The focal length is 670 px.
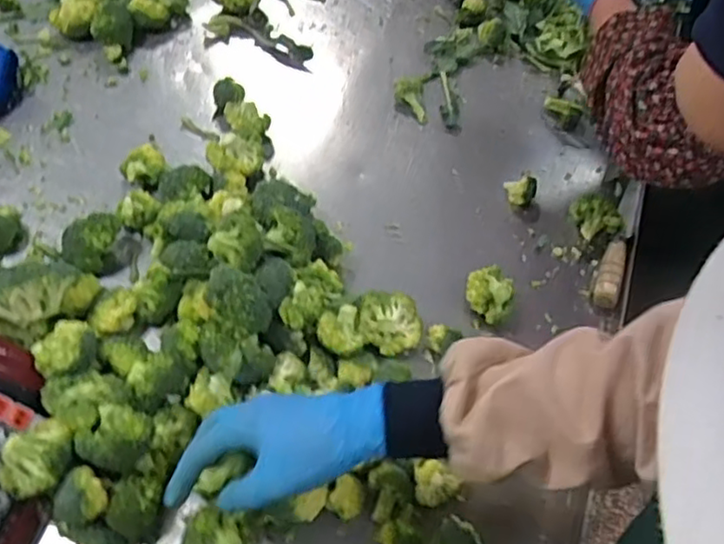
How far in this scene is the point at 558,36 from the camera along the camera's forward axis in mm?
942

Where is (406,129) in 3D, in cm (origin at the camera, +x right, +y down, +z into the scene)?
(5.7, -18.1, 85.9)

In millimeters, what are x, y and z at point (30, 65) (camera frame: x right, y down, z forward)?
(-432, -269, 884)

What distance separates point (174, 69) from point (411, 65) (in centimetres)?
31.7

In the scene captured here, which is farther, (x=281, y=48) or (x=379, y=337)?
(x=281, y=48)

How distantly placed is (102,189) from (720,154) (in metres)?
0.654

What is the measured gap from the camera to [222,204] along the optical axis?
29.07 inches

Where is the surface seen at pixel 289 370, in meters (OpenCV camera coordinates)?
(-0.070, 0.095, 0.641)

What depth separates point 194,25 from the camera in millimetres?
954

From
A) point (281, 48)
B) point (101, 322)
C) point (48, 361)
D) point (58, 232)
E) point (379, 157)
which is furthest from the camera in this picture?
point (281, 48)

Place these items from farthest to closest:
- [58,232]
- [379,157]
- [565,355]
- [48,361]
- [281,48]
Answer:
[281,48]
[379,157]
[58,232]
[48,361]
[565,355]

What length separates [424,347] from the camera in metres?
0.680

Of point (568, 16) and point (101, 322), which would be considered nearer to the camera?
point (101, 322)

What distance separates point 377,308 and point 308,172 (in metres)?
0.209

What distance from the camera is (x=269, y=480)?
1.514 feet

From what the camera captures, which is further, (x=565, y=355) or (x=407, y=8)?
(x=407, y=8)

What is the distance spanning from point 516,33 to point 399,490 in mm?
668

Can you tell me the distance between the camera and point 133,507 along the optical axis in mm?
564

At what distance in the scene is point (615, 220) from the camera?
77.6 cm

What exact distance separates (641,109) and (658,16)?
0.119 m

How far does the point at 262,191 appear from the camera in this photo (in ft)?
2.440

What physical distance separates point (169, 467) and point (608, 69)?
56.4 centimetres

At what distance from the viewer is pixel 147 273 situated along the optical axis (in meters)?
0.707
